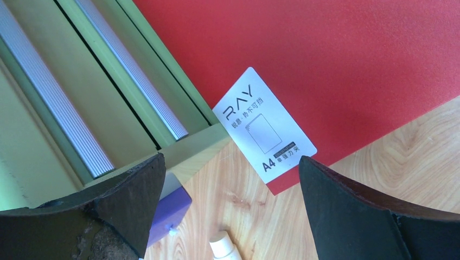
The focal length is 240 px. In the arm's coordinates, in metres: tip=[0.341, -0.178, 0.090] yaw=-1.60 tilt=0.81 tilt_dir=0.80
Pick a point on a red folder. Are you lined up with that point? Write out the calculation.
Red folder: at (355, 59)
Going straight down, the gripper lands at: (269, 137)
Offset right in the image ≈ 0.051 m
Offset up in the image ≈ 0.062 m
Image right, in the arm's axes = (cos(yaw), sin(yaw)) = (cos(-1.60), sin(-1.60)) = (-0.029, -1.000)
Image up, in the arm's axes = (-sin(yaw), cos(yaw)) = (1.000, -0.029)
Move = offset right · image right + offset up · image up = 0.051 · (-0.029, -1.000) + 0.062 · (1.000, -0.029) = (0.061, -0.053) m
New position = tip + move = (0.341, -0.178) + (0.061, -0.053) = (0.402, -0.231) m
Length of the move = √(0.061² + (-0.053)²) = 0.081 m
Lined up (within 0.02 m)? 0.081 ≥ 0.02, so no
